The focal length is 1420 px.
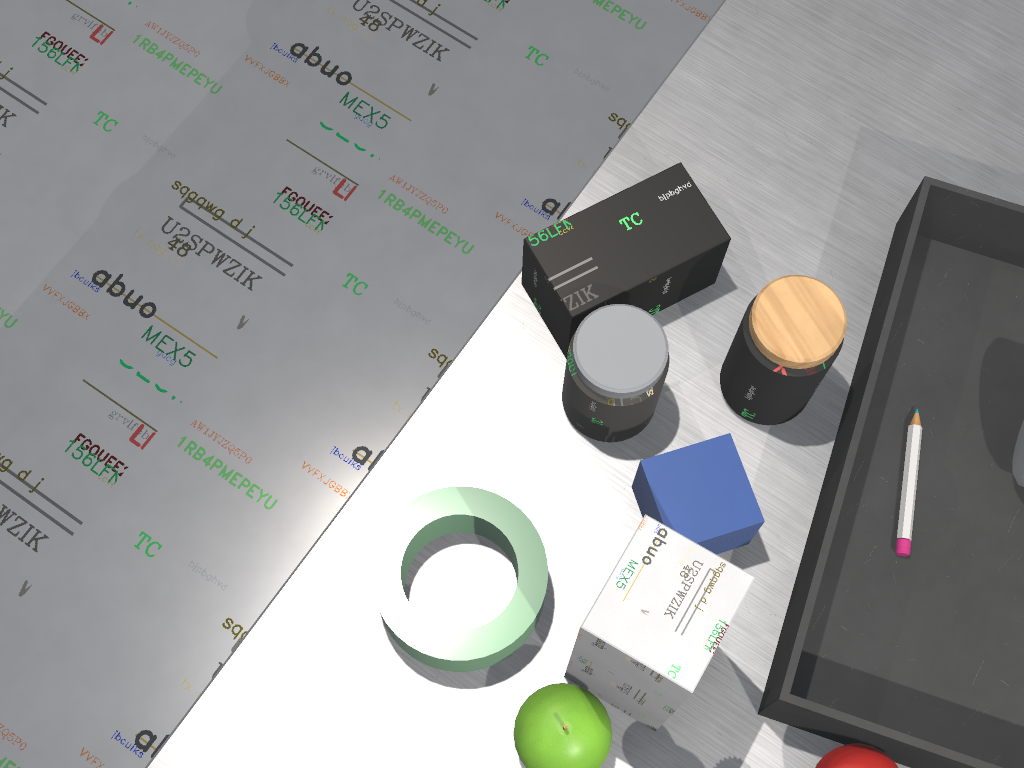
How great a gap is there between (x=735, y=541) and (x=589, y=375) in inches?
6.12

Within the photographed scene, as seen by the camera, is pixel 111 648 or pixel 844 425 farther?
pixel 111 648

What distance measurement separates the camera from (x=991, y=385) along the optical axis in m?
1.015

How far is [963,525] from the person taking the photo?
3.213 ft

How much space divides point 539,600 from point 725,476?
14.5 centimetres

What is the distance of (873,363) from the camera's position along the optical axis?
37.08 inches

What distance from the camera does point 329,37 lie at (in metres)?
1.869

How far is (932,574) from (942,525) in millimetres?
36

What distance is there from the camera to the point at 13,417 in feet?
5.526

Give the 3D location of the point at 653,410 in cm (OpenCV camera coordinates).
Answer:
(9.7, 1.8, 97.5)

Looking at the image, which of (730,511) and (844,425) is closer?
(730,511)

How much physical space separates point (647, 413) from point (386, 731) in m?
0.272

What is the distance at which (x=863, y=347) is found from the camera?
39.91 inches

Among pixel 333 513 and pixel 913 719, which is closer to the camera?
pixel 913 719

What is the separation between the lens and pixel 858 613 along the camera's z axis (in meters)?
0.957

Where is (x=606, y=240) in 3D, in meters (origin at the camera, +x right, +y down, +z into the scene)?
(0.064, -0.098, 0.968)

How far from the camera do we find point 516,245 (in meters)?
1.769

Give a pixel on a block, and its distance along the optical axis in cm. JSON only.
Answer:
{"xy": [700, 494], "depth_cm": 92.2}
